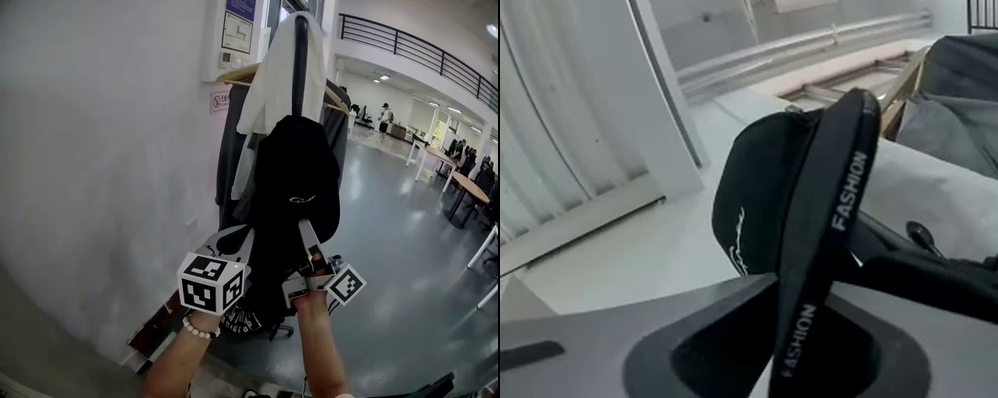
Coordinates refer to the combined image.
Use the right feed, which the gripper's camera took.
Is the camera more than 2 metres away from the surface at (803,18)? (Y/N)
Y
How far from the camera would you say the surface at (824,45) is, in m?
3.47 metres
How far away from the viewer does the surface at (957,16) sit, in m?
3.00 metres
Please tell me the depth of the surface at (724,41) as seen from the camera. Answer in m.
3.60 metres
Could you estimate how far the surface at (715,111) is from the camera, in m?
2.70 metres
Measure the surface at (715,111) to the surface at (724,41), straight line. Answer in m.
1.85 metres
In this picture, how far from the camera is the surface at (792,93), in m?
3.51 metres
